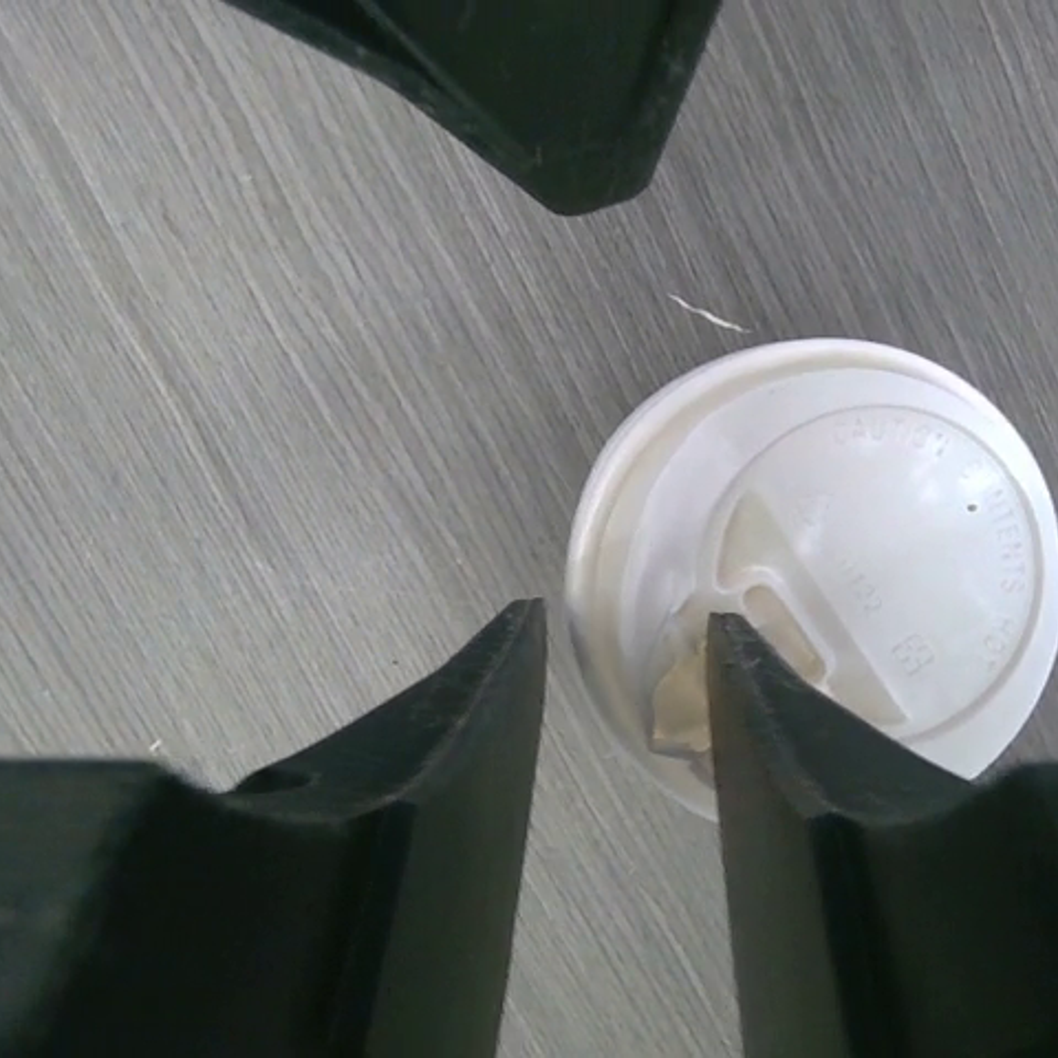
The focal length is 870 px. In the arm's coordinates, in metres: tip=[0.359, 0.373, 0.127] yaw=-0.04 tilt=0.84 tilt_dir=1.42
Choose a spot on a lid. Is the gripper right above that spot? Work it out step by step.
Lid: pixel (834, 494)
Spot straight below the gripper: (622, 632)
Offset right in the picture ≈ 0.033 m
Offset up in the picture ≈ 0.023 m
Picture right, in the arm's axes = (cos(yaw), sin(yaw)) = (cos(-0.04), sin(-0.04)) = (0.999, -0.040)
Picture up, in the arm's axes = (-sin(yaw), cos(yaw)) = (0.040, 0.999)
Move = offset right × picture right + offset up × picture up = 0.033 × (0.999, -0.040) + 0.023 × (0.040, 0.999) = (0.034, 0.022) m
New position = tip + move = (0.359, 0.373) + (0.034, 0.022) = (0.393, 0.395) m
Distance to move = √(0.034² + 0.022²) = 0.040 m
Lined up (within 0.02 m)? 0.040 ≥ 0.02, so no
